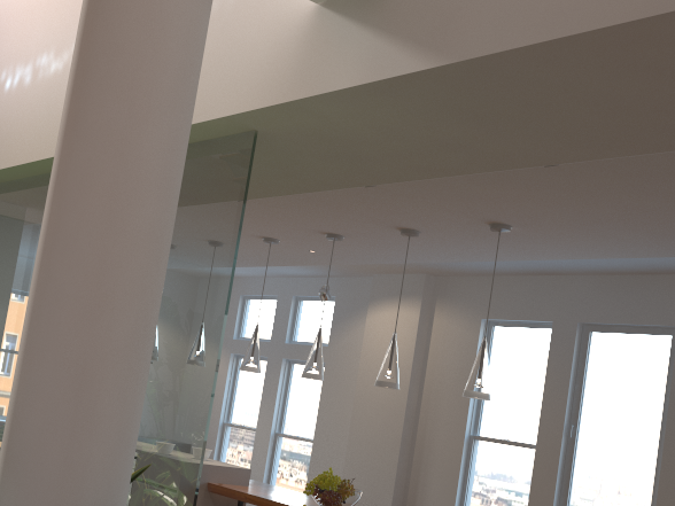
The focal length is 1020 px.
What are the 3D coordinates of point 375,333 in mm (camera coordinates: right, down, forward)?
(357, 753, 9542)

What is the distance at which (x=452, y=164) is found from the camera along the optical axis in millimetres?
3714

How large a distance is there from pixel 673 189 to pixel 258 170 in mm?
1832

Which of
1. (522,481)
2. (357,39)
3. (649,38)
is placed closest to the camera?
(649,38)

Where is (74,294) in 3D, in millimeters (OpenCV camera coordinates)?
(-623, 97, 2371)

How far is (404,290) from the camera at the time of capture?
9380 millimetres

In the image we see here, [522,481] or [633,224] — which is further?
[522,481]

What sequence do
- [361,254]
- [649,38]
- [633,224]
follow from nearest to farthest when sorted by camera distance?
[649,38] → [633,224] → [361,254]

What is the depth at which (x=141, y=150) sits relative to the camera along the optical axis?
245 cm

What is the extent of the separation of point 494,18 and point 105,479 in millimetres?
1493

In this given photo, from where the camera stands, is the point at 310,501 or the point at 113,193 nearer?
the point at 113,193

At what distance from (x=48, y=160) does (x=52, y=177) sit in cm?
225

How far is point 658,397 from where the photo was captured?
7466 millimetres

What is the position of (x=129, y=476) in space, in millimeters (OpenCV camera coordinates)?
(-512, 550, 2451)

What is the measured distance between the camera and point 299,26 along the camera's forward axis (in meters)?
3.29

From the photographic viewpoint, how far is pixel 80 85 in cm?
249

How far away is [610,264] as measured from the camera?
7502 mm

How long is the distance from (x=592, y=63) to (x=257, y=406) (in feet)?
29.1

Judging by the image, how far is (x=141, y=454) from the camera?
3738 mm

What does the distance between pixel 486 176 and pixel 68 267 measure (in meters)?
2.81

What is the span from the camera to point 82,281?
238cm

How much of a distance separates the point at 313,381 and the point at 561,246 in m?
4.74

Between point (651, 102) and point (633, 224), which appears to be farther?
point (633, 224)
